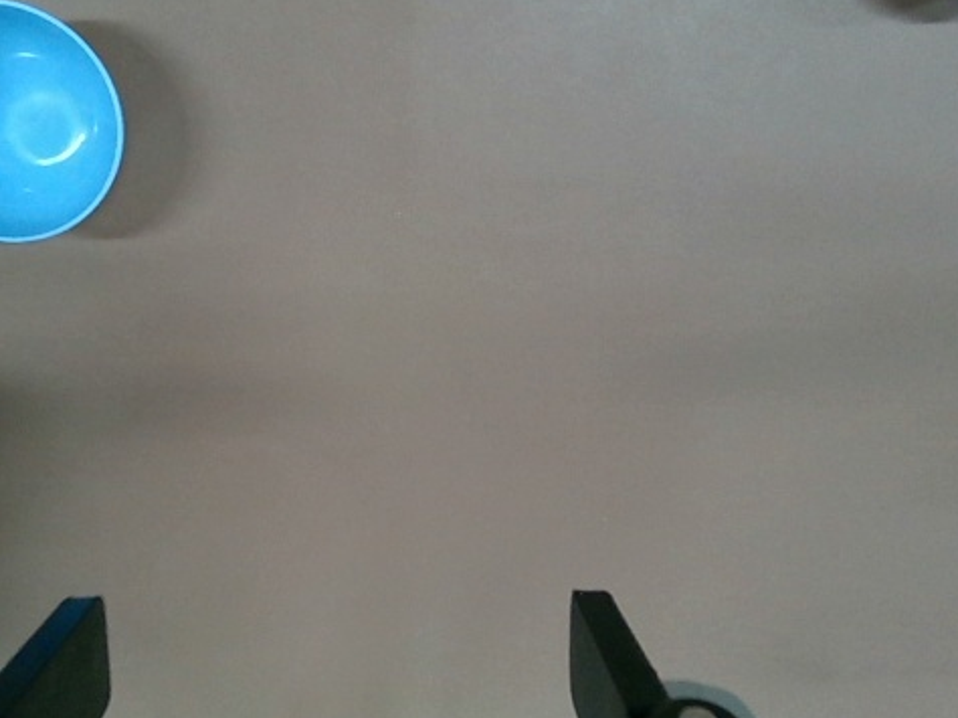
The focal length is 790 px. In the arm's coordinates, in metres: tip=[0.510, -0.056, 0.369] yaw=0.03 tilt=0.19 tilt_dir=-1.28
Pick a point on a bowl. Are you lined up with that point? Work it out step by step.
Bowl: at (3, 130)
Going straight down, the gripper lands at: (347, 253)
Offset right in the image ≈ -0.213 m
Offset up in the image ≈ 0.085 m
Image right, in the arm's axes = (cos(yaw), sin(yaw)) = (cos(0.03), sin(0.03)) = (1.000, 0.030)
Image up, in the arm's axes = (-sin(yaw), cos(yaw)) = (-0.030, 1.000)
Move = offset right × image right + offset up × image up = -0.213 × (1.000, 0.030) + 0.085 × (-0.030, 1.000) = (-0.216, 0.079) m
New position = tip + move = (0.510, -0.056) + (-0.216, 0.079) = (0.294, 0.023) m
Length of the move = √((-0.216)² + 0.079²) = 0.230 m
Lined up (within 0.02 m)? 0.230 ≥ 0.02, so no
